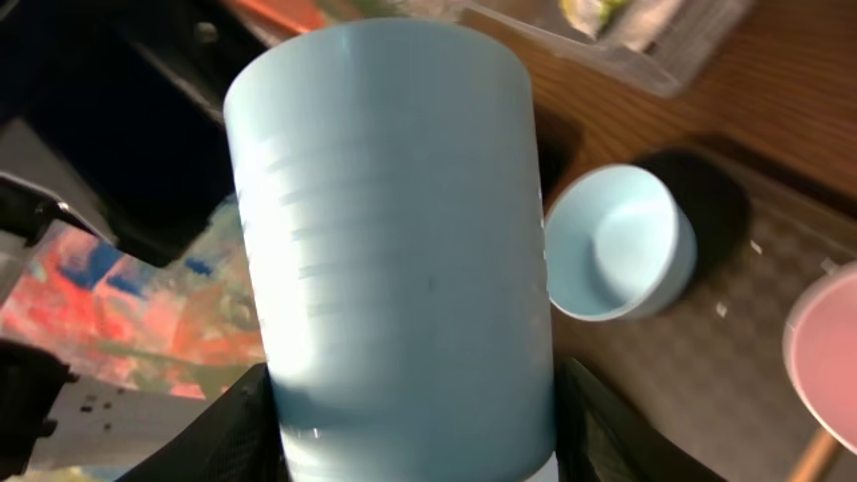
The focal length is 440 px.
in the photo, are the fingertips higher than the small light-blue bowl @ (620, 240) no
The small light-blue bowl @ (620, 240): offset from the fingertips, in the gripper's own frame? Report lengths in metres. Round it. right 0.16 metres; down 0.08 metres; forward 0.25 metres
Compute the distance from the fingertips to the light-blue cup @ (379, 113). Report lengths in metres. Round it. 0.06 metres
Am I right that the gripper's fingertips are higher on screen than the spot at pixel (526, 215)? no
